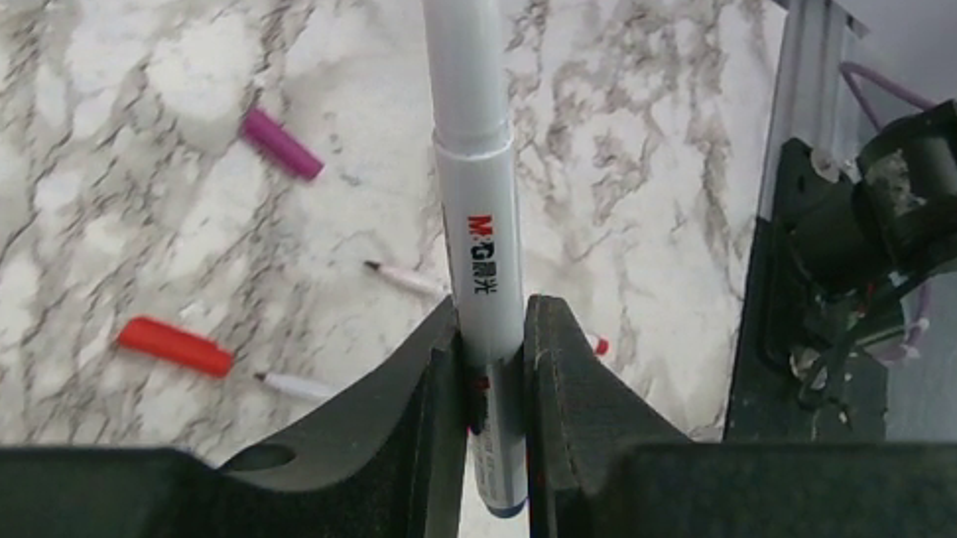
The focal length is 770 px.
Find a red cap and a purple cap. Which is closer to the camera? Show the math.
Red cap: at (150, 336), depth ≈ 29.3 cm
Purple cap: at (260, 129), depth ≈ 35.5 cm
Comparison: 29.3 < 35.5
Closer: red cap
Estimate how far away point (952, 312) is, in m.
0.610
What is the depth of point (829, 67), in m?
0.677
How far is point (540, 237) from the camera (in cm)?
42.7
